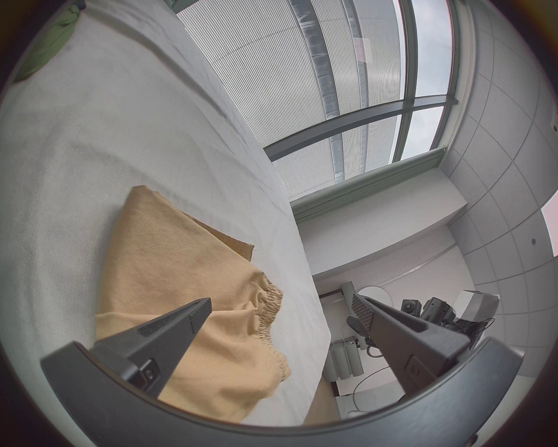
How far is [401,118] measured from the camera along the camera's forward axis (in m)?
1.143

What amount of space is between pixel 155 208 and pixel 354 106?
1.659m

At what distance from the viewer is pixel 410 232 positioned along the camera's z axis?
1.612 meters

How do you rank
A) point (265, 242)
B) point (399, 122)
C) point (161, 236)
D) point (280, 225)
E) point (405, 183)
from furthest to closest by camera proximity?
point (405, 183) → point (399, 122) → point (280, 225) → point (265, 242) → point (161, 236)

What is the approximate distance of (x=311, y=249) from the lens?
2.019 meters

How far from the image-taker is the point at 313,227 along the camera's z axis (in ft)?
6.913

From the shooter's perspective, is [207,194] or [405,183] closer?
[207,194]

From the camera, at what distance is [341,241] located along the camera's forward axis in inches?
75.40

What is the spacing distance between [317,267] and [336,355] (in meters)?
1.317

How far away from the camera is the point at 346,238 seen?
190.8cm

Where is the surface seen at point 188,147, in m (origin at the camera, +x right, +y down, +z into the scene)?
(-0.163, -0.137, 0.230)

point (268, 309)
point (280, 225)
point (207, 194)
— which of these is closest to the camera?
point (268, 309)

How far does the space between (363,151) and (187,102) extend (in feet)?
5.744

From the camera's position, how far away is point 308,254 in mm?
2003

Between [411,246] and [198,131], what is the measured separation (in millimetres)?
3090

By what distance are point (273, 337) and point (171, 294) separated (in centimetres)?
24.6

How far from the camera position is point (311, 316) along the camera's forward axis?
56.5 centimetres

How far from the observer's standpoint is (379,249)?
1709mm

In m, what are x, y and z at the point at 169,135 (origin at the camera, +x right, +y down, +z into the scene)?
(-0.177, -0.143, 0.189)

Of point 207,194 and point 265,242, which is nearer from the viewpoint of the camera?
point 207,194

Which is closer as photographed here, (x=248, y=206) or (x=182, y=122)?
(x=182, y=122)

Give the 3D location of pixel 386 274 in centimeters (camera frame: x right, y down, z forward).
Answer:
(177.5, 82.8, 207.5)

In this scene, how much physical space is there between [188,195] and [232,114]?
0.670 metres
